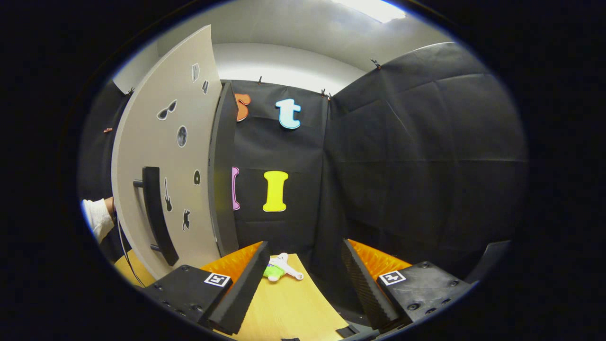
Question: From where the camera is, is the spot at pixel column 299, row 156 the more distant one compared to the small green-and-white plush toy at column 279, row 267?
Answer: yes

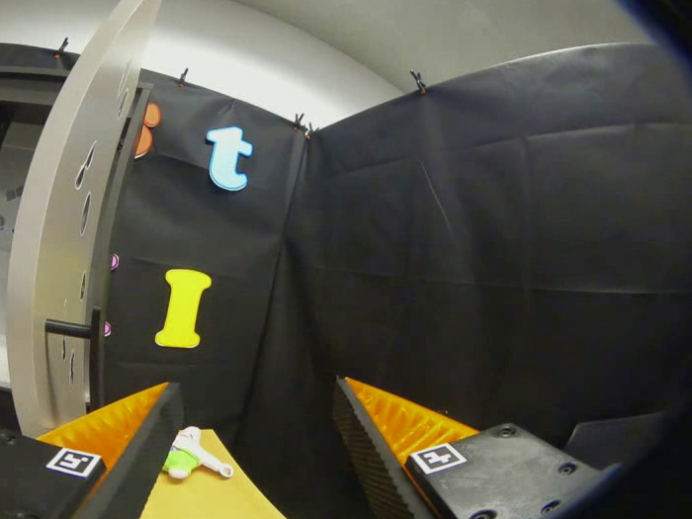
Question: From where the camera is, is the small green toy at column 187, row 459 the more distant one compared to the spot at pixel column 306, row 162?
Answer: no

